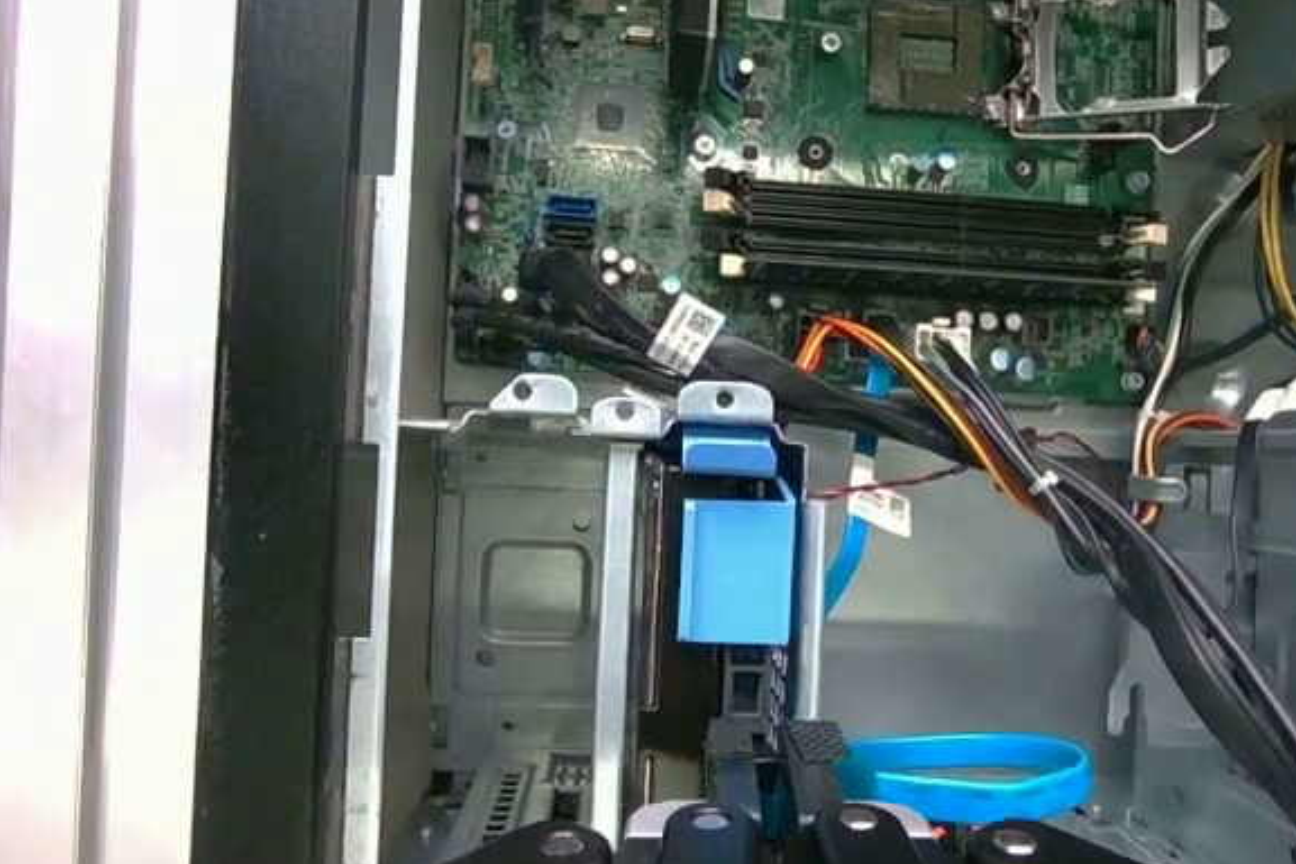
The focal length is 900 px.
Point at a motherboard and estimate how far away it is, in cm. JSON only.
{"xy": [733, 81], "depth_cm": 30.2}
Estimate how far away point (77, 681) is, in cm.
30.2
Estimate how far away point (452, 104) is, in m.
0.284
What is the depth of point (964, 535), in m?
0.330
